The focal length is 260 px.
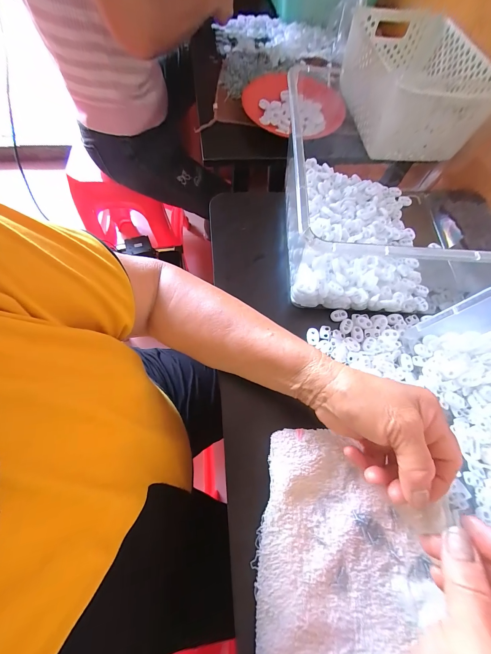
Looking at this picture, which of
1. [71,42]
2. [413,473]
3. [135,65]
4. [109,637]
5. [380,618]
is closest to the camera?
[413,473]

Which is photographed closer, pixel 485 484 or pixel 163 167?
pixel 485 484

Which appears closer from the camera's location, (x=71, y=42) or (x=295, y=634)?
(x=295, y=634)

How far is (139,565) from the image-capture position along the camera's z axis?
1.411 feet

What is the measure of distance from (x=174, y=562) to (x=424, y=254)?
585 millimetres

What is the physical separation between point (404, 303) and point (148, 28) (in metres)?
0.644

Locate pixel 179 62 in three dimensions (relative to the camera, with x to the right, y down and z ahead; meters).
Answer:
(-0.206, -0.823, 0.800)

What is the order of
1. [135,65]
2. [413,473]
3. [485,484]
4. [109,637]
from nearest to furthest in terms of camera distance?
[413,473] < [485,484] < [109,637] < [135,65]

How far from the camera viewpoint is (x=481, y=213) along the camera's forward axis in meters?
0.452

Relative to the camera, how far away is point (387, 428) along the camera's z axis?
192 millimetres

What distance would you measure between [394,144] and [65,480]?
0.645 m

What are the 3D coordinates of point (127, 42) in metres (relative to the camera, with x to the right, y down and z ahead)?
(-0.231, -0.559, 0.504)

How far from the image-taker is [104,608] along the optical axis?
1.265ft

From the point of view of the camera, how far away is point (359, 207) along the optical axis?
1.332 ft

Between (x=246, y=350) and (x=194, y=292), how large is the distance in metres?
0.086

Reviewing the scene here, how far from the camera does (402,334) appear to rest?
0.332m

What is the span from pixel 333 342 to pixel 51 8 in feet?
2.466

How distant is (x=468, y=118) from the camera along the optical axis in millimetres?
433

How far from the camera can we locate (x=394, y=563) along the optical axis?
0.233 m

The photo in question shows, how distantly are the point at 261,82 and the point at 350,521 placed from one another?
0.746 m

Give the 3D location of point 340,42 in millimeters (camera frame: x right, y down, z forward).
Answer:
(227, -681, 614)

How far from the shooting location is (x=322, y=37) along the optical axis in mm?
699

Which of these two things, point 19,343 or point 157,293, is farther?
point 157,293
